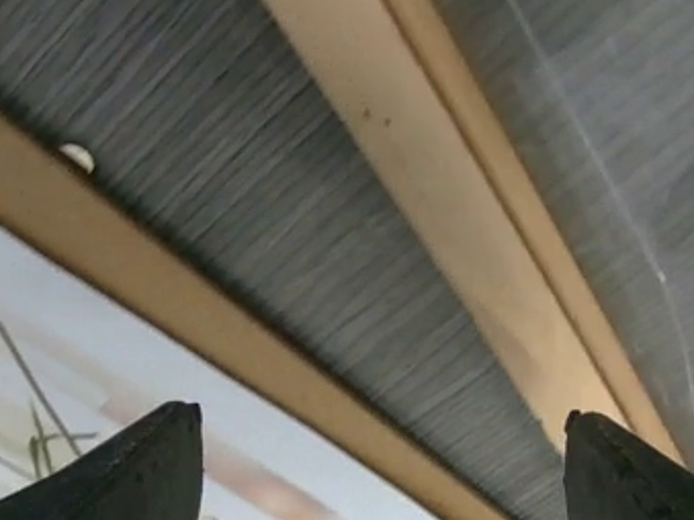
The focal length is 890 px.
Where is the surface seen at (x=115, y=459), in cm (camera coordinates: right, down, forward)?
(-3.0, 2.6, 11.7)

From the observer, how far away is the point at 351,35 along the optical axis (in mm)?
134

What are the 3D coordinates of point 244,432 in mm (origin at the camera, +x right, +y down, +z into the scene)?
(-22, 37, 189)

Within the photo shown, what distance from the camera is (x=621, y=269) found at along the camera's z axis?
0.17m

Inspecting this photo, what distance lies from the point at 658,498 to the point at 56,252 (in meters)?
0.12

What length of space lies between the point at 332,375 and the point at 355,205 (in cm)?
4.0

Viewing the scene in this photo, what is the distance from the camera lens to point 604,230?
0.544 ft

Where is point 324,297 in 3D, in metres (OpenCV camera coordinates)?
(-0.004, 0.008, 0.176)

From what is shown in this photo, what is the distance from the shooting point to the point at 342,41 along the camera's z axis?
0.14 metres

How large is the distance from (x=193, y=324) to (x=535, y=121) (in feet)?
0.25

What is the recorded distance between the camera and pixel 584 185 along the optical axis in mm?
161

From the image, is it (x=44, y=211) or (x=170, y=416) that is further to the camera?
(x=44, y=211)

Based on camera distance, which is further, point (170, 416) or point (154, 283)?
point (154, 283)

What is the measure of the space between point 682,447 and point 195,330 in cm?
10.9

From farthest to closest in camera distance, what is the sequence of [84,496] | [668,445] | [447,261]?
[668,445]
[447,261]
[84,496]

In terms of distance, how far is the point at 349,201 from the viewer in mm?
166

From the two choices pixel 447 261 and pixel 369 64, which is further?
pixel 447 261

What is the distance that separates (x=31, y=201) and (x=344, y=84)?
0.07 m

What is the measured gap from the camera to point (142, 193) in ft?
0.55

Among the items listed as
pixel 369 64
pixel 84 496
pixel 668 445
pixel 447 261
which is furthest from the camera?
pixel 668 445

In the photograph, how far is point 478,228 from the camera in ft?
0.51

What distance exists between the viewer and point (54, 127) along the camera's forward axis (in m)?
0.16

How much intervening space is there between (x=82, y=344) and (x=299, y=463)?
5.2 centimetres
